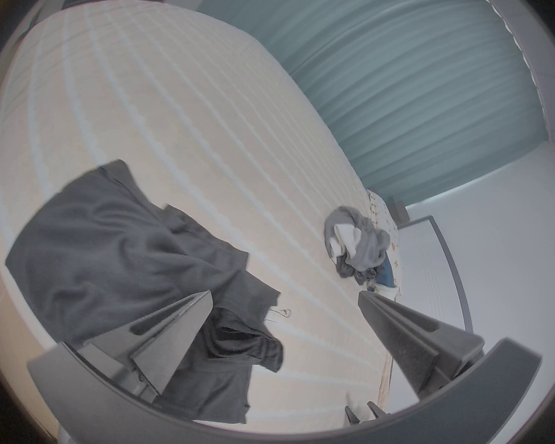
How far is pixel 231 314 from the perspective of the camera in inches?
6.00

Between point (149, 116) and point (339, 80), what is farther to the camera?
point (339, 80)

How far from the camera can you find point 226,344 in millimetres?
134

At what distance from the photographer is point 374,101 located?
995 millimetres

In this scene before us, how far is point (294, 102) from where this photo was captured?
0.683 metres

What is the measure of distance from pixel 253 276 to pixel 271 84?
750mm

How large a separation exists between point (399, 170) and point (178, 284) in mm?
1756

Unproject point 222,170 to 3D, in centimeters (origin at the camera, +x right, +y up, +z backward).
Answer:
(-9.4, 8.6, -25.5)

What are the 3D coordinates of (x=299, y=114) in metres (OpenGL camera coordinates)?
(0.098, 0.504, -0.656)

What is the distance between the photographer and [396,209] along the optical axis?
52.26 inches

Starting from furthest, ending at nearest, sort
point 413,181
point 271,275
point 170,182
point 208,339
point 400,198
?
point 400,198 > point 413,181 > point 271,275 > point 170,182 > point 208,339

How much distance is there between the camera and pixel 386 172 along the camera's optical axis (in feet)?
4.291

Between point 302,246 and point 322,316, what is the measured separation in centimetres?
16.6

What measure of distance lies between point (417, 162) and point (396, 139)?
298mm

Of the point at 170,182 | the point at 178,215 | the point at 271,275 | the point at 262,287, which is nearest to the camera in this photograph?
the point at 178,215

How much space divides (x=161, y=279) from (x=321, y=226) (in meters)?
0.386

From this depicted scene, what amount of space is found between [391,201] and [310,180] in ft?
4.849

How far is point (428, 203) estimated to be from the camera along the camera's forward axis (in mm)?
1172

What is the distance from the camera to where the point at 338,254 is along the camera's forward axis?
15.94 inches

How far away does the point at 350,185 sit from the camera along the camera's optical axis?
844 millimetres

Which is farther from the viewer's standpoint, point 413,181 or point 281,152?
point 413,181

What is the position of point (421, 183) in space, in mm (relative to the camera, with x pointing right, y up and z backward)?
(1404, 371, -1194)

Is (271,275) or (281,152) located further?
(281,152)
